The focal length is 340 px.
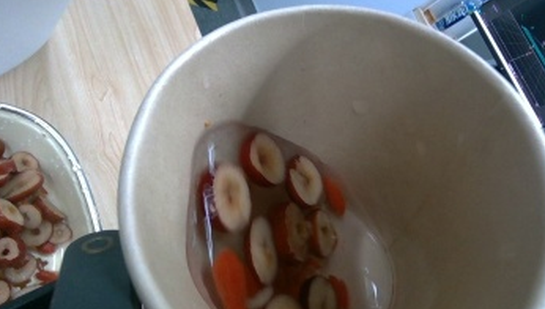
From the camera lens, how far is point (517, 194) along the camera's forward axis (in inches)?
2.61

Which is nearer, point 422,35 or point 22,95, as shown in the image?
point 422,35

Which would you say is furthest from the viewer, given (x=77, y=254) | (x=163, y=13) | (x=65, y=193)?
(x=163, y=13)

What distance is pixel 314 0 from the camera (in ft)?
5.07

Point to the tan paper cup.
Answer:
(347, 177)

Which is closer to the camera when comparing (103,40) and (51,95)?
(51,95)

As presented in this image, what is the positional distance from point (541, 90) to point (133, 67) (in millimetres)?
1656

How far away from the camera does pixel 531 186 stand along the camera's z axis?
63 millimetres

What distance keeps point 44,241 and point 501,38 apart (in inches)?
71.28

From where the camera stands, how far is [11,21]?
0.24 meters

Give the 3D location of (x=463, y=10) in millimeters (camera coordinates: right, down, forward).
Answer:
(786, -593, 1363)

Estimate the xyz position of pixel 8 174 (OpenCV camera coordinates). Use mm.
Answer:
(-136, 10, 181)

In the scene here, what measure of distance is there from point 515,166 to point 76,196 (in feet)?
0.69

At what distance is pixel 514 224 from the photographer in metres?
0.07

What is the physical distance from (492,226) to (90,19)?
456mm

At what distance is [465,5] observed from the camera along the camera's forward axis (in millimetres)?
1347

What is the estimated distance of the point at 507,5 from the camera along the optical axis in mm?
1443

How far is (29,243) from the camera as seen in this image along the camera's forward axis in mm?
187
